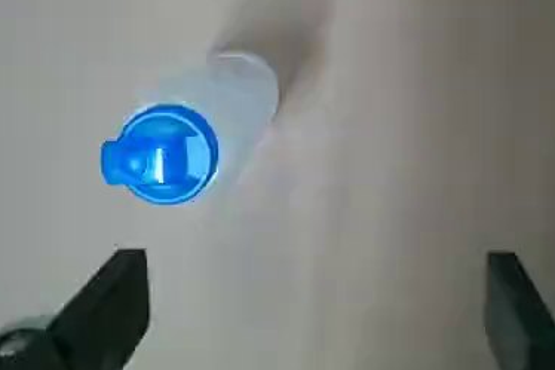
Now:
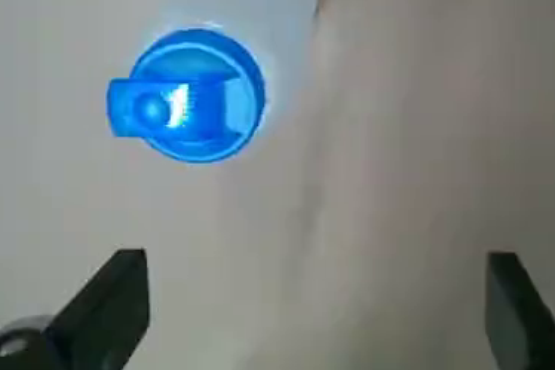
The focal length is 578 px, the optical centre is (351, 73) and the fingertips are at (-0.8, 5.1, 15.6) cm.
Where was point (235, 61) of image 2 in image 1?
[194, 125]
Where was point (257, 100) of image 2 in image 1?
[211, 152]
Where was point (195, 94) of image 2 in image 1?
[165, 150]
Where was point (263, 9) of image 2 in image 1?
[224, 93]
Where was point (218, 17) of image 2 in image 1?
[189, 98]
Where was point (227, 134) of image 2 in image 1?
[189, 180]
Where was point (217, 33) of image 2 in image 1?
[184, 107]
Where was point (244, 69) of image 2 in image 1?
[201, 130]
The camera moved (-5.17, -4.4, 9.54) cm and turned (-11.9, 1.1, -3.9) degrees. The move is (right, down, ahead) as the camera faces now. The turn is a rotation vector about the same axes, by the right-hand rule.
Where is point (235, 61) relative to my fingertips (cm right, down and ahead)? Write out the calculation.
In image 1: (194, 125)
Lens distortion: small
Corrected for the turn = (194, 125) rotated by (11.9, -1.1, 3.9) degrees = (182, -7)
Shift in y = -7 - 61 = -68 px
Pixels from centre = -7 - 73 = -80 px
Depth = (focal length * move down - pixels from centre * move ahead) / shift = (578 * (-4.4) - (-80) * 9.54) / (-68) = (-2543.2 - (-763.2)) / (-68) = -1780 / (-68) = 26.2 cm
Right of the camera = (x - centre x) * depth / focal length = (235 - 351) * 26.2 / 578 = -5.3 cm
Down from the camera = (y - centre y) * depth / focal length = (61 - 73) * 26.2 / 578 = -0.5 cm
Offset = (right, down, depth) - fingertips = (-5.3, -0.5, 26.2) - (-0.8, 5.1, 15.6) = (-4.5, -5.6, 10.6) cm
If I closed now, would that point be between the fingertips? no
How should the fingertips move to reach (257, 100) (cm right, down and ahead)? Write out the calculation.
In image 1: (211, 152)
Lens distortion: small
Corrected for the turn = (211, 152) rotated by (11.9, -1.1, 3.9) degrees = (199, 21)
Shift in y = 21 - 100 = -79 px
Pixels from centre = 21 - 73 = -52 px
Depth = (focal length * move down - pixels from centre * move ahead) / shift = (578 * (-4.4) - (-52) * 9.54) / (-79) = (-2543.2 - (-496.08)) / (-79) = -2047.12 / (-79) = 25.9 cm
Right of the camera = (x - centre x) * depth / focal length = (257 - 351) * 25.9 / 578 = -4.2 cm
Down from the camera = (y - centre y) * depth / focal length = (100 - 73) * 25.9 / 578 = 1.2 cm
Offset = (right, down, depth) - fingertips = (-4.2, 1.2, 25.9) - (-0.8, 5.1, 15.6) = (-3.4, -3.9, 10.3) cm
If I closed now, would that point be between the fingertips? no
